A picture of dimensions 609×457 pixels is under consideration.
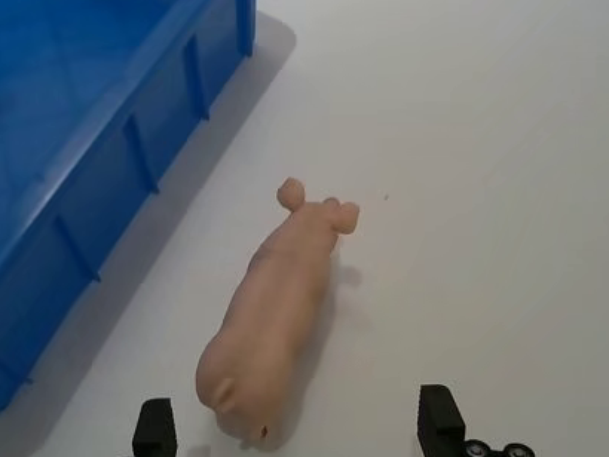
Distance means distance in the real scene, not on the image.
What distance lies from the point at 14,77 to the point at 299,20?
0.150 m

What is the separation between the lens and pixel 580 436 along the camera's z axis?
22.0cm

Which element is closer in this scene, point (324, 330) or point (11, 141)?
point (324, 330)

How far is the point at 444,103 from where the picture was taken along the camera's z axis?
0.301 metres

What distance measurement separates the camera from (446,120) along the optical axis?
0.295 meters

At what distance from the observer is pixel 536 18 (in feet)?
1.108

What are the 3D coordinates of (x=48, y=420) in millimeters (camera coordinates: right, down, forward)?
(-94, 71, 207)

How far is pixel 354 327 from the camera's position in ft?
0.774

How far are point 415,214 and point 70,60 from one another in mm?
187

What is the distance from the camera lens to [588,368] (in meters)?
0.234

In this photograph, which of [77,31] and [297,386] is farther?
[77,31]

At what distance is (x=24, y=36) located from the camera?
298 mm

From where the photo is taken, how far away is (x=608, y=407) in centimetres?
22.7

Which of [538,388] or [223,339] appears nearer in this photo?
[223,339]

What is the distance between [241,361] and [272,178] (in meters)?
0.114

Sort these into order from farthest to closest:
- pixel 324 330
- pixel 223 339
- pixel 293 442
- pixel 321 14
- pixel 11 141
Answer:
pixel 321 14, pixel 11 141, pixel 324 330, pixel 293 442, pixel 223 339

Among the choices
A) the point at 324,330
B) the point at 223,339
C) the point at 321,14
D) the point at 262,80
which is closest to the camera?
the point at 223,339

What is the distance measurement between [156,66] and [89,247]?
0.073m

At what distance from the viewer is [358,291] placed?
0.244 m

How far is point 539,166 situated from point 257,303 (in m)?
0.169

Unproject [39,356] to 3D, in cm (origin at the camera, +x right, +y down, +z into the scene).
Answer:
(-10.2, 4.9, 21.7)

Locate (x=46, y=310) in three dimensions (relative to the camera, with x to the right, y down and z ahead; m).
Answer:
(-0.095, 0.030, 0.209)

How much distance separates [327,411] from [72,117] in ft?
0.588
